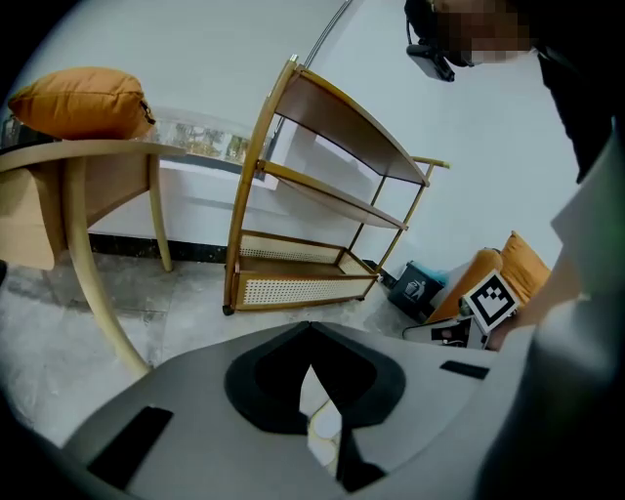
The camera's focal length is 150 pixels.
depth to the point at (364, 231) ... 1041 mm
camera depth of the point at (317, 275) ... 505 mm
point-to-point distance the point at (364, 231)–the point at (316, 234) ... 435 mm
the point at (440, 193) distance from the point at (356, 249) ... 802 mm
